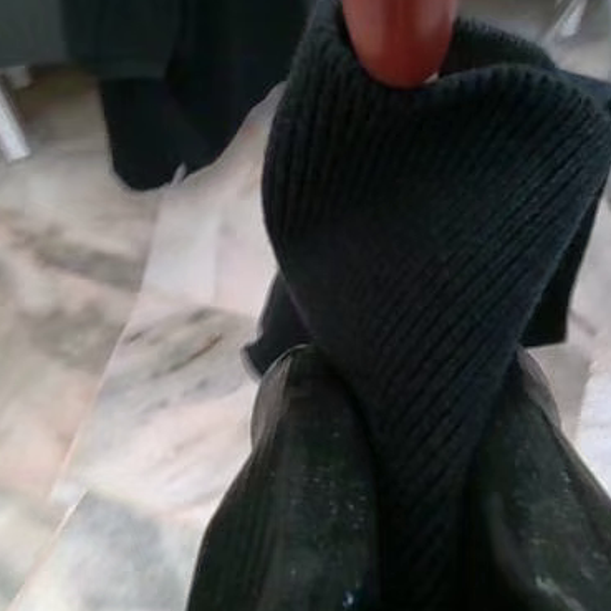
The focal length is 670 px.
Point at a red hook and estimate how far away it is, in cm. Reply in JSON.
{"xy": [401, 4], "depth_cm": 5.8}
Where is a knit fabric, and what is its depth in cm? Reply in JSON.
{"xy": [442, 217], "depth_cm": 6.7}
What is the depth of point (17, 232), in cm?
111.1
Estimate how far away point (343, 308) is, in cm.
7.1
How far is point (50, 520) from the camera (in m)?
0.816
